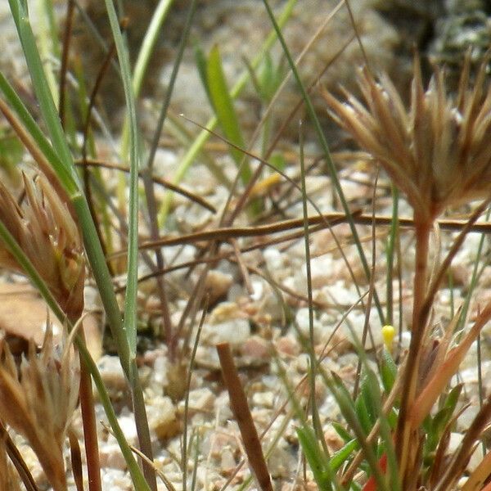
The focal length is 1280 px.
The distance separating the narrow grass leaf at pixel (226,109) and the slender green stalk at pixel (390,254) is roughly 48 millimeters.
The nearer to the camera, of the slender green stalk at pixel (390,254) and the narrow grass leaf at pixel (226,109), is the slender green stalk.
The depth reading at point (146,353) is 101 millimeters.
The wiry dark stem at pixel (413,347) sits 63 millimeters from the camera.
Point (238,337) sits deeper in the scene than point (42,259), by 36 millimeters.
